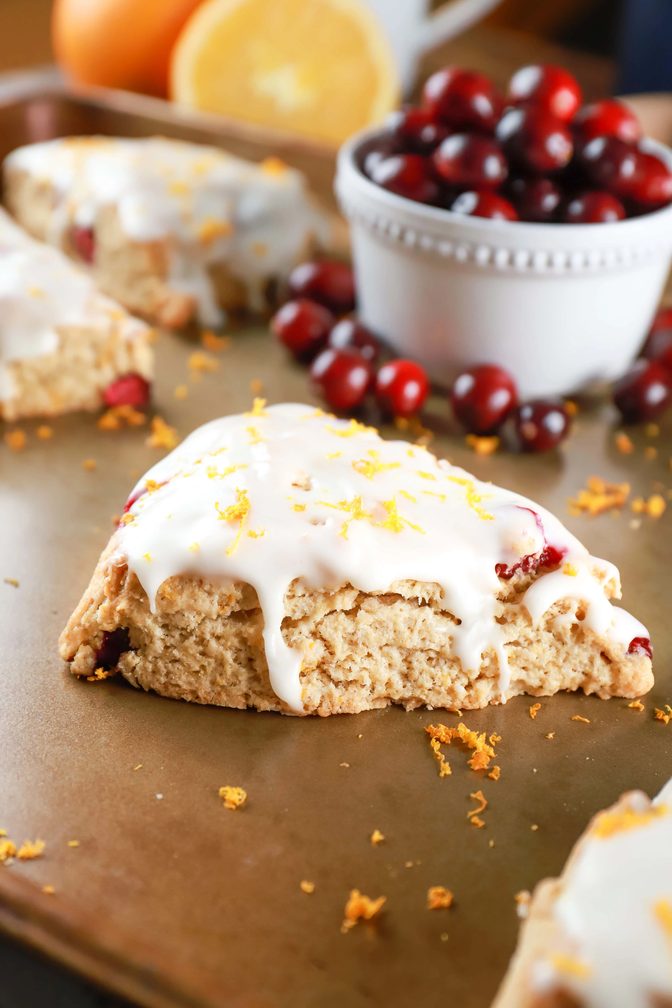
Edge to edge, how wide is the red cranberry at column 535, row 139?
Around 0.7in
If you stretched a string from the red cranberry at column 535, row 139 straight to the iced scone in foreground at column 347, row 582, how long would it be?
Around 5.2in
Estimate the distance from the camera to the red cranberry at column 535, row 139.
Around 13.9in
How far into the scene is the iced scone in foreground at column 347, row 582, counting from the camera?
Around 10.9in
